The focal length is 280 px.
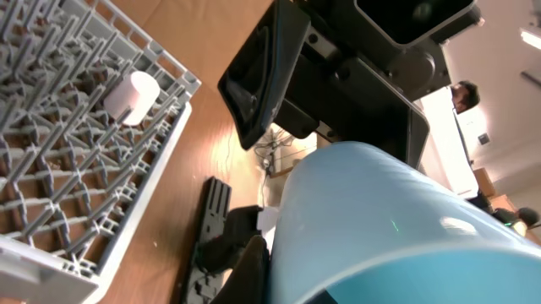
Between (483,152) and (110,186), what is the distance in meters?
5.744

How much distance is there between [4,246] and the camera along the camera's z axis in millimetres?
253

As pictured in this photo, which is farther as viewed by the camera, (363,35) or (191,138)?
(191,138)

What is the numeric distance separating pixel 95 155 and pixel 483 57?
4.835 meters

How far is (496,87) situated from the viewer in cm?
402.6

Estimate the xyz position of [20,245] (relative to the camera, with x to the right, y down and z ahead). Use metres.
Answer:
(-0.245, 0.090, 0.264)

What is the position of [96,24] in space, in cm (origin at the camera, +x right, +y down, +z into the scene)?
(-36.8, -26.9, 56.9)

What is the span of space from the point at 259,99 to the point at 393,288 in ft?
0.286

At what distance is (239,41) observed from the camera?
789 millimetres

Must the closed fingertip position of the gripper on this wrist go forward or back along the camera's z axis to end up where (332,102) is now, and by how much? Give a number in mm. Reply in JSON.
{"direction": "forward", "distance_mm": 84}

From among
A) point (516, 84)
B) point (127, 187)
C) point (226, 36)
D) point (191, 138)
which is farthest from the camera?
point (516, 84)

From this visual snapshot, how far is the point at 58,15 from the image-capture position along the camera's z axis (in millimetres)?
535

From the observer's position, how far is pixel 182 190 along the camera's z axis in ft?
1.912

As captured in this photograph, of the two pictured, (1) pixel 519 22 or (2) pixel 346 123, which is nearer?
(2) pixel 346 123

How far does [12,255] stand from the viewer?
0.257 metres

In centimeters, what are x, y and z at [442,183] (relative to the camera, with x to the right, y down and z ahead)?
(20.2, 3.7, 32.4)

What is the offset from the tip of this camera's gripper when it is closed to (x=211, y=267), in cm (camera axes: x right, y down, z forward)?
(-10.6, 16.7, 38.3)

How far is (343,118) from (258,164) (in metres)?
2.409

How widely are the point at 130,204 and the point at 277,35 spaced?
1.434 feet

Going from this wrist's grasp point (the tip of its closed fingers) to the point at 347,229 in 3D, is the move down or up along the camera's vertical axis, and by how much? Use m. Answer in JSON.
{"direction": "up", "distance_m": 0.016}

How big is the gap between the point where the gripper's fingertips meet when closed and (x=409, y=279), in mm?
51

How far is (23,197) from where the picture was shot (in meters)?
0.346

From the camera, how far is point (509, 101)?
4138mm

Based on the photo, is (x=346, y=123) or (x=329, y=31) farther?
(x=346, y=123)

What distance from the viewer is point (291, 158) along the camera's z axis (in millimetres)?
2818

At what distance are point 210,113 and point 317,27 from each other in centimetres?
68.8

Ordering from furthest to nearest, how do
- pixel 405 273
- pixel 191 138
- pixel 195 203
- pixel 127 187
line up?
pixel 191 138 → pixel 195 203 → pixel 127 187 → pixel 405 273
